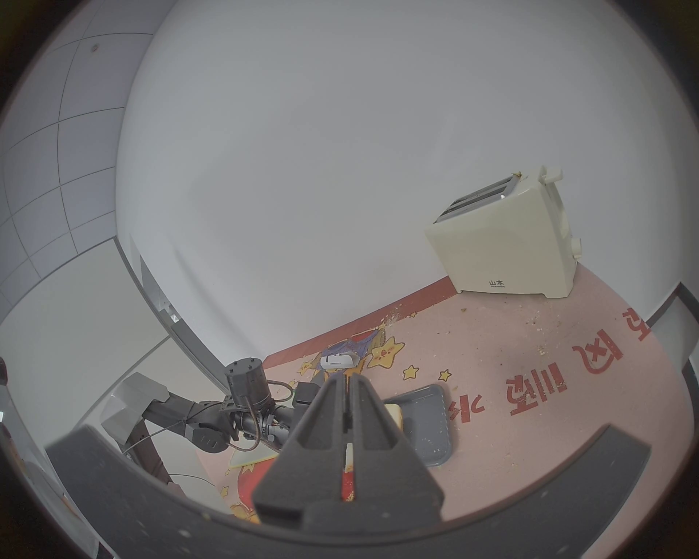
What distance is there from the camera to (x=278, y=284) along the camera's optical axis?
0.67m

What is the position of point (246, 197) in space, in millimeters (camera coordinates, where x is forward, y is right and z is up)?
(542, -339, 273)

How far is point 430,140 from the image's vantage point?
1.055ft

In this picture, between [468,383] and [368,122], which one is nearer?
[468,383]

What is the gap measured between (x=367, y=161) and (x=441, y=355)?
0.42m

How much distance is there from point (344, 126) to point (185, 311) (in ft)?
4.71

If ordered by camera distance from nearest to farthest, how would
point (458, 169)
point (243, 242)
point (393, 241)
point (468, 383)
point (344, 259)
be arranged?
point (468, 383) < point (458, 169) < point (393, 241) < point (344, 259) < point (243, 242)

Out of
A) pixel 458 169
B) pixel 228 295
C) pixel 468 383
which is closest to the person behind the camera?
pixel 468 383

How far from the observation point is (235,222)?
609 mm

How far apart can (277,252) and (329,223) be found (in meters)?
0.22

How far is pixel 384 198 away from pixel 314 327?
52.9 cm

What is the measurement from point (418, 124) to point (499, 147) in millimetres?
178

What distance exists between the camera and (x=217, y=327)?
1.08m

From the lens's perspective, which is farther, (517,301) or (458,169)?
(458,169)

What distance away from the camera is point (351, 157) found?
1.291ft

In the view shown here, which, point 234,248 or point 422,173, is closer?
point 422,173

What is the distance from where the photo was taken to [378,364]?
355 millimetres

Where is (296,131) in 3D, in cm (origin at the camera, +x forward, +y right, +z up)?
(39.7, -13.5, 38.3)

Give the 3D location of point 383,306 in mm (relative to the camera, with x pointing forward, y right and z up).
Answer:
(560, 102, -80)

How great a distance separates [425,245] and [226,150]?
691mm

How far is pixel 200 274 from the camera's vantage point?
0.87 metres

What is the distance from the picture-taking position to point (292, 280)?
0.64 metres

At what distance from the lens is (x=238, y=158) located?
0.48 m
